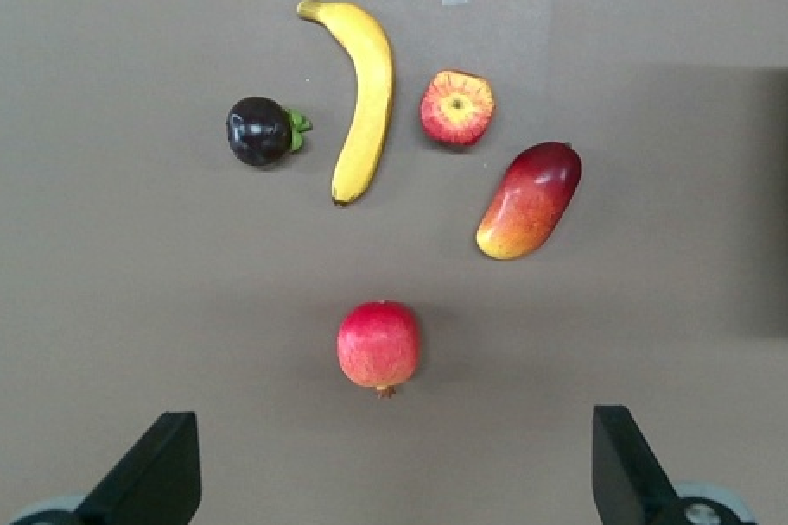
> The distance from the gripper fingertips to the dark-red-and-yellow fruit at pixel (543, 177) is what?
Around 17.2 inches, I'd say.
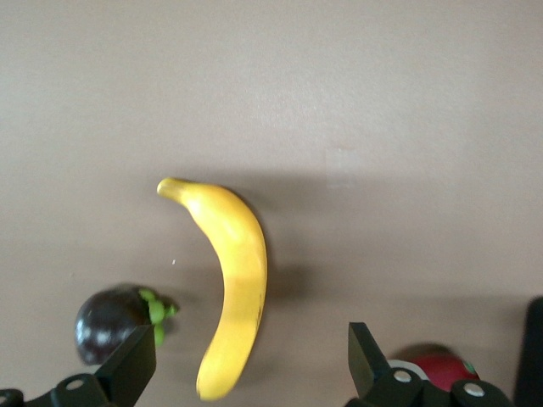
> The distance from the gripper fingertips to the banana at pixel (229, 224) is what?
Around 3.8 inches, I'd say.
